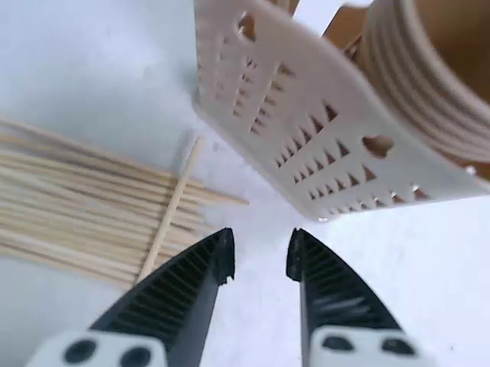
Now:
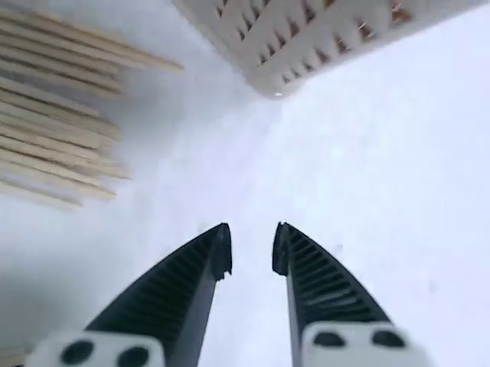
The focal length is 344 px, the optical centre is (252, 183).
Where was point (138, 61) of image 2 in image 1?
[213, 199]
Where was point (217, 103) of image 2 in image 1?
[275, 228]
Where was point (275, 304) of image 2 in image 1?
out of view
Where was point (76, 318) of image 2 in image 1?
out of view
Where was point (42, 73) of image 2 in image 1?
[140, 213]
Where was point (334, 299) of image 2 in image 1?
on the gripper
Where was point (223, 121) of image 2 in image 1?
[280, 243]
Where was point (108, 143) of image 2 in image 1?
hidden
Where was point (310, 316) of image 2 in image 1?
on the gripper
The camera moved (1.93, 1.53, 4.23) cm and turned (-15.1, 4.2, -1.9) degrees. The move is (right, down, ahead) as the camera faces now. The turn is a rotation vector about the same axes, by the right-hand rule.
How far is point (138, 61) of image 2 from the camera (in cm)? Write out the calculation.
In image 1: (213, 199)
Lens distortion: small
Corrected for the turn = (213, 199) rotated by (15.1, -4.2, 1.9) degrees = (187, 105)
Shift in x = 187 - 138 = 49 px
Pixels from centre = 187 - 252 = -65 px
Depth = (focal length · move right - pixels from centre · move ahead) / shift = (344 · 1.93 - (-65) · 4.23) / 49 = (663.92 - (-274.95)) / 49 = 938.87 / 49 = 19.2 cm
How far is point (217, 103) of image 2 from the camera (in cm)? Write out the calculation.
In image 1: (275, 228)
Lens distortion: small
Corrected for the turn = (275, 228) rotated by (15.1, -4.2, 1.9) degrees = (250, 137)
Shift in y = 137 - 103 = 34 px
Pixels from centre = 137 - 183 = -46 px
Depth = (focal length · move down - pixels from centre · move ahead) / shift = (344 · 1.53 - (-46) · 4.23) / 34 = (526.32 - (-194.58)) / 34 = 720.9 / 34 = 21.2 cm
